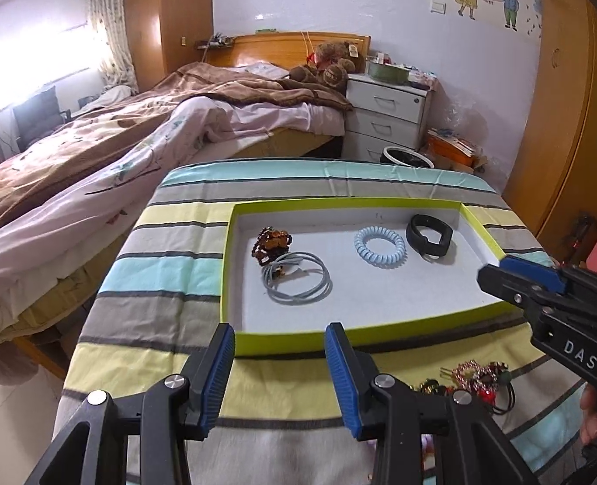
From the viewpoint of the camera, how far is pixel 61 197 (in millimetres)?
414

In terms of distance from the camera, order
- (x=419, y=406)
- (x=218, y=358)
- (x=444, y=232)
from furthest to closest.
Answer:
(x=444, y=232), (x=218, y=358), (x=419, y=406)

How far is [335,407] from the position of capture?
0.499 ft

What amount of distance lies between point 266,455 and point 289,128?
1.034 metres

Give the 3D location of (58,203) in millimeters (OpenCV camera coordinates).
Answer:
(-506, -95, 398)

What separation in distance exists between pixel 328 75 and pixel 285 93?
26.2cm

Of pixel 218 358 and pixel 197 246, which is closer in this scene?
pixel 218 358

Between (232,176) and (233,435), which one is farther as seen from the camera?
(232,176)

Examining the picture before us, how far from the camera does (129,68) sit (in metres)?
1.819

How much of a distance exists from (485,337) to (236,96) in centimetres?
105.2

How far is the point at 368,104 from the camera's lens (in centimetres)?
116.5

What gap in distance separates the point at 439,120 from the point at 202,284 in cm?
164.5

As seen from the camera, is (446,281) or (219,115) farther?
(219,115)

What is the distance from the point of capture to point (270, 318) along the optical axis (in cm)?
20.2

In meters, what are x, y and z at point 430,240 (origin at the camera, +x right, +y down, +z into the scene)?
(0.153, -0.004, 0.285)

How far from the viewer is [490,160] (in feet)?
4.255

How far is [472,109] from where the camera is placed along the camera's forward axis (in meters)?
1.209

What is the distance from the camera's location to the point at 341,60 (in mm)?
1163

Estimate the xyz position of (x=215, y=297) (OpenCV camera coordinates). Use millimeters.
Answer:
(-70, 46, 214)

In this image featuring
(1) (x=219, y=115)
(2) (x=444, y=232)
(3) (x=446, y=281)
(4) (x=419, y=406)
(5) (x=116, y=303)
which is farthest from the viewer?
(1) (x=219, y=115)

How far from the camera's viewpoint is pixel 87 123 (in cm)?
107.5

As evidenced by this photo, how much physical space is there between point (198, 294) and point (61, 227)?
1.419 ft

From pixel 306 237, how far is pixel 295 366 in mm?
137
